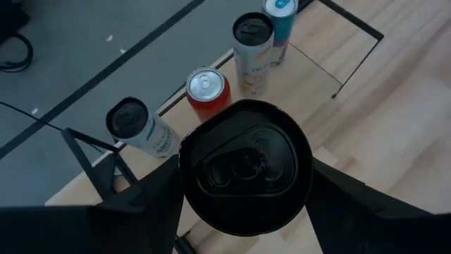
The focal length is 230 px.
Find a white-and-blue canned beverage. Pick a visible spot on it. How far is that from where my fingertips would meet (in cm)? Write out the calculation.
Where the fingertips would meet: at (248, 168), depth ≈ 11.0 cm
White-and-blue canned beverage: at (137, 126), depth ≈ 27.6 cm
Forward = object depth − fingertip depth = 27.6 − 11.0 = 16.6 cm
Right of the fingertips ≈ -11.9 cm
Down from the fingertips ≈ -2.2 cm
Distance = √(forward² + right² + down²) = √(16.6² + (-11.9)² + (-2.2)²) = 20.5 cm
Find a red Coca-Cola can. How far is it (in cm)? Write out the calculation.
Pixel: (207, 83)
Opposite edges: (190, 102), (226, 79)
Apparent size = √((226 − 190)² + (102 − 79)²) = 43 px
Real size ≈ 6.0 cm
Depth = focal length × real size / apparent size = 230 × 6.0 / 43 = 32.1 cm
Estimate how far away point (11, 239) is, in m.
0.035
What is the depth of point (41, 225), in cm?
3.5
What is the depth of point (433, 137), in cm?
42.6
